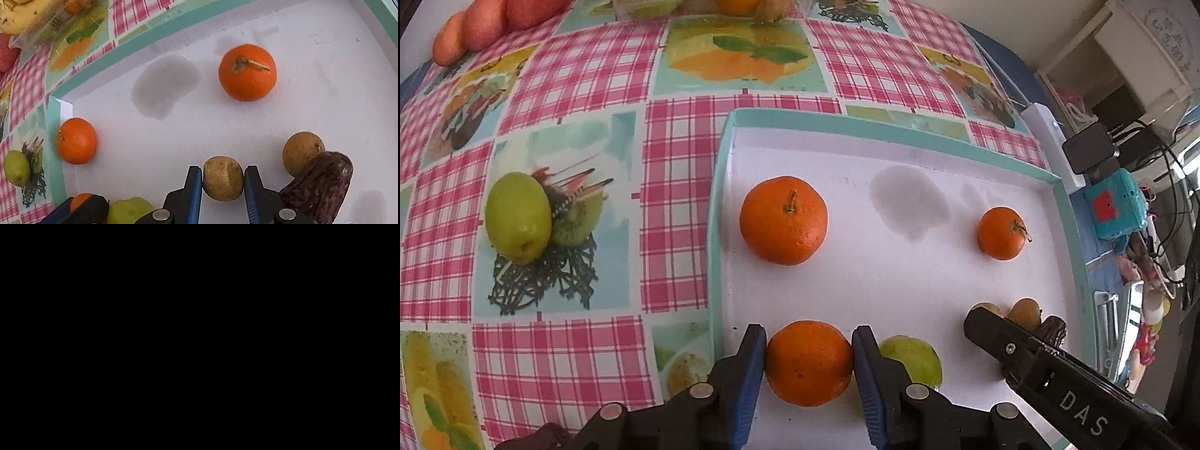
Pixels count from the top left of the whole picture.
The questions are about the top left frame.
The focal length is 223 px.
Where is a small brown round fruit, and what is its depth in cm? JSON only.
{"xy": [222, 183], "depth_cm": 11.0}
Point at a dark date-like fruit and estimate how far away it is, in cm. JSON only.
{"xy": [319, 193], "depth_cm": 9.0}
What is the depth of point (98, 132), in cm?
17.6
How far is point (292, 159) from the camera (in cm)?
11.6
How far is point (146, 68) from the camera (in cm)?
17.8
